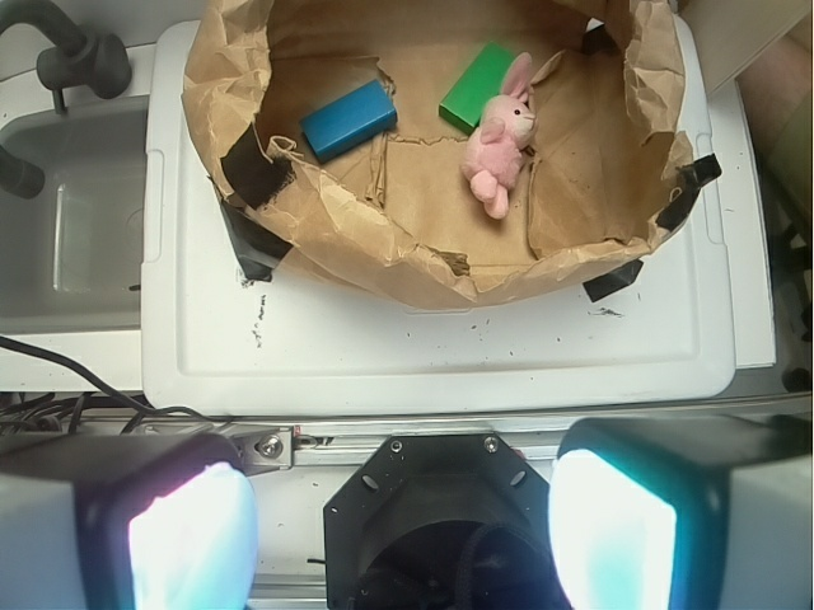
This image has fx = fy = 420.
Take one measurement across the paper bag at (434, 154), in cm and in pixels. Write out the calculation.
True size ≈ 21.8 cm
Endpoints: (200, 154), (691, 154)
Size in pixels = 691 − 200 = 491 px
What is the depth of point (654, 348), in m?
0.28
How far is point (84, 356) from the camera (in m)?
0.29
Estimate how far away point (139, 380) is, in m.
0.28
